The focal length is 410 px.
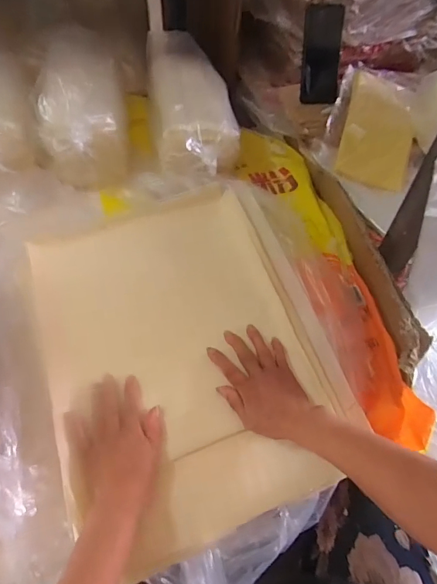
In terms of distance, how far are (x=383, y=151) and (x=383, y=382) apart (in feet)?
1.284

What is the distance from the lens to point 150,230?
0.679 metres

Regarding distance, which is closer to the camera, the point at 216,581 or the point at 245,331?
the point at 216,581

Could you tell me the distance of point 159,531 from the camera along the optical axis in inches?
17.48

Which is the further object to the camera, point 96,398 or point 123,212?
point 123,212

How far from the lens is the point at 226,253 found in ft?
2.130

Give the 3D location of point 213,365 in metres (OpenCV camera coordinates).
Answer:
(-0.007, 0.102, 0.545)

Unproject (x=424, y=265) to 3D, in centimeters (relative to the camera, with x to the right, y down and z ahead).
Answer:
(24.7, -3.1, 48.5)

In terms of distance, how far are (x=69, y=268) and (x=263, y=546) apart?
18.41 inches

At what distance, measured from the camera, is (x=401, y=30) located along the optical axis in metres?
0.876

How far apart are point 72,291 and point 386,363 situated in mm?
477

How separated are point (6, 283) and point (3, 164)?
217 millimetres

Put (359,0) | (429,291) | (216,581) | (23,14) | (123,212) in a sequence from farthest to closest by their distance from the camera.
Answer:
(23,14) → (359,0) → (123,212) → (429,291) → (216,581)

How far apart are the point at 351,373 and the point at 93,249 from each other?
0.432 m

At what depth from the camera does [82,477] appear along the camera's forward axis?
17.76 inches

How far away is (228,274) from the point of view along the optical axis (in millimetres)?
632

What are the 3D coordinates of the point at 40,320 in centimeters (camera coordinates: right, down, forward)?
(-24.8, 4.1, 57.1)

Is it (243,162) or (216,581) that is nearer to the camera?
(216,581)

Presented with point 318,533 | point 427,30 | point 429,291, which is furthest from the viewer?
point 427,30

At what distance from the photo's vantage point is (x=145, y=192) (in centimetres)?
71.2

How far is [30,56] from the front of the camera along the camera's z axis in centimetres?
87.6

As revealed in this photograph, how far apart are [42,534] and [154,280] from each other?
0.358 metres

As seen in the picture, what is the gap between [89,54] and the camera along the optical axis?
81.5 cm
